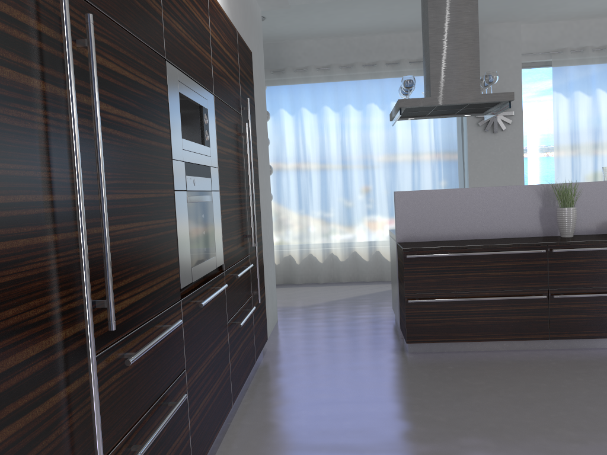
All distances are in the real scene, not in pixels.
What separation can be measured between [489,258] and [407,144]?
11.8 ft

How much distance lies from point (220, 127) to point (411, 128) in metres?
4.78

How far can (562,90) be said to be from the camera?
23.6 feet

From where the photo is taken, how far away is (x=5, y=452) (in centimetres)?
107

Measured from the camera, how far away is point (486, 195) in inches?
177

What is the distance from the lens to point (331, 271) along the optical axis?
7.66 meters

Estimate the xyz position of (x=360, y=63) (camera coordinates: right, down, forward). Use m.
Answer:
(0.79, -2.30, 7.36)

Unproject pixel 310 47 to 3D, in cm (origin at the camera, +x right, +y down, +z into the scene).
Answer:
(10, -258, 751)

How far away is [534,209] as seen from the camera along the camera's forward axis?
4484 mm

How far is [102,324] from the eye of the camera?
1.51 m

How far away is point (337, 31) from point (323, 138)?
4.80ft

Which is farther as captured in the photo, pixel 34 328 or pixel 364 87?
pixel 364 87

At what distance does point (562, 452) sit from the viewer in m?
2.56

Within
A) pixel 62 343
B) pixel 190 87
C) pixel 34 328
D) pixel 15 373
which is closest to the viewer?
pixel 15 373

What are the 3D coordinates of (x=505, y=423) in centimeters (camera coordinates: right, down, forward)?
(111, 108, 290)

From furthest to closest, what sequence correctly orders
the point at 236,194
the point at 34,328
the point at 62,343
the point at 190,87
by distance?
1. the point at 236,194
2. the point at 190,87
3. the point at 62,343
4. the point at 34,328

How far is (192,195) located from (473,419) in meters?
1.99

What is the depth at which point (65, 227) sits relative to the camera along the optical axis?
1.33 meters

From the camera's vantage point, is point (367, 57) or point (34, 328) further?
point (367, 57)

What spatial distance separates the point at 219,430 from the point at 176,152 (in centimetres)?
147

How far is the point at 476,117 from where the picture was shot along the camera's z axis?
7240mm

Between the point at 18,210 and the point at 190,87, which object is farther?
the point at 190,87

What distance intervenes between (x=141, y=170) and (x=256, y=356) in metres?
2.35
